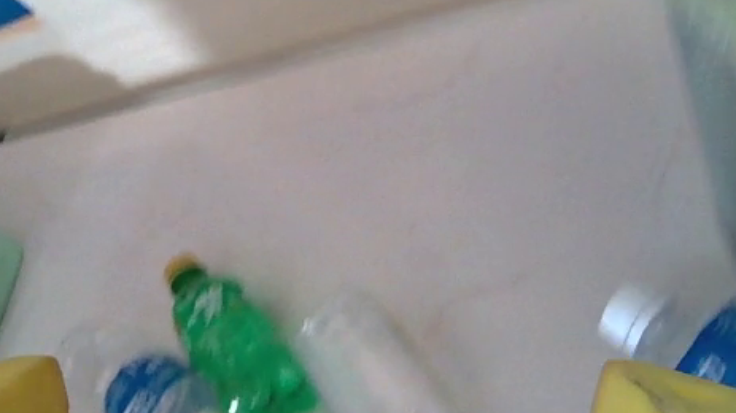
Query: Okay, and how long is the white cap at x=633, y=308?
A. 32 millimetres
B. 16 millimetres
C. 66 millimetres
Result: A
Query: Find the depth of the blue label at x=142, y=382.
A. 268 millimetres
B. 175 millimetres
C. 410 millimetres
Result: C
Query: Depth reading at the white cap at x=633, y=308?
A. 298 millimetres
B. 211 millimetres
Result: A
